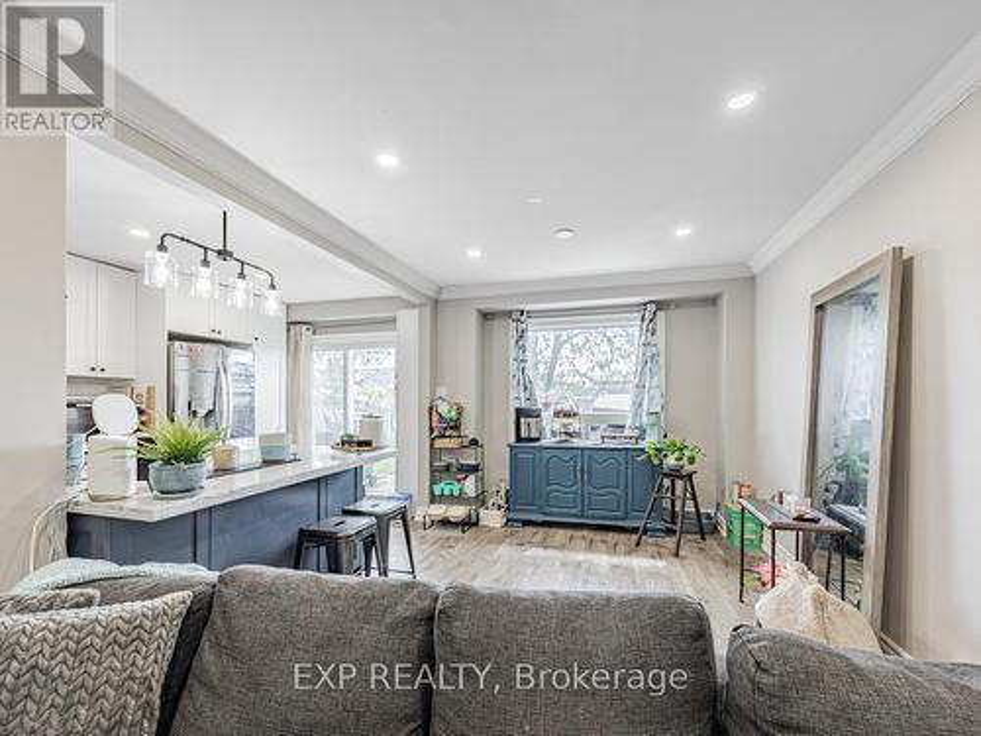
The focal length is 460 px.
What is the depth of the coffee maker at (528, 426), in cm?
500.8
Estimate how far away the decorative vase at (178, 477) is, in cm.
186.5
